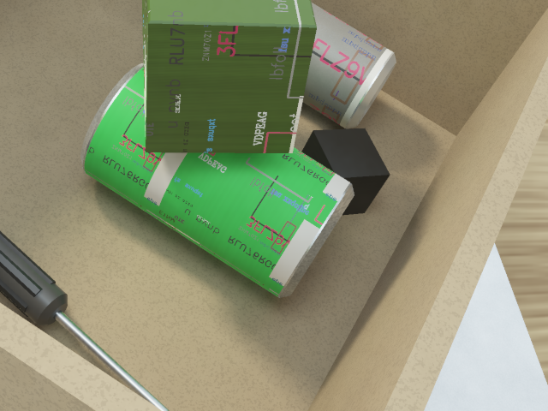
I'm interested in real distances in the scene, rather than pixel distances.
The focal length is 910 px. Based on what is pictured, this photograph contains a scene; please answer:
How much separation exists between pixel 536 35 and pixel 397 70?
0.120 m

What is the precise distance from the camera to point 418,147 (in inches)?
22.39

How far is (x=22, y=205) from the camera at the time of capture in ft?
1.435

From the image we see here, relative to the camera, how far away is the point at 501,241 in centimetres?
54.5

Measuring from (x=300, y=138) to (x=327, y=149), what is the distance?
0.173 ft

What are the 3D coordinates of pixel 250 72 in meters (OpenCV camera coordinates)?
(-0.010, -0.054, 0.366)

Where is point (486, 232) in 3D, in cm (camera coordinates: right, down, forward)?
(6.6, 0.8, 28.4)

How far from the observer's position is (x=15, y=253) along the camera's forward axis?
1.303 feet

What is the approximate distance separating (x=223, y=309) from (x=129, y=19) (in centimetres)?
20.9

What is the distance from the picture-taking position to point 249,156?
1.370 feet

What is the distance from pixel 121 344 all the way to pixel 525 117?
201 mm

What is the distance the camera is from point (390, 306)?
353 millimetres

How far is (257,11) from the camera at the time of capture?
35.3 centimetres

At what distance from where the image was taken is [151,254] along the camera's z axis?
1.460ft

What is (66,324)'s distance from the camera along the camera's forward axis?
391mm

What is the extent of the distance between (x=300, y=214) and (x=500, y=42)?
0.663 feet

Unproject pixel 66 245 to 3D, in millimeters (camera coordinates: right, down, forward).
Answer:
(-99, 19, 431)

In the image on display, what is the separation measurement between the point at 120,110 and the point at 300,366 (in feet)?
0.484
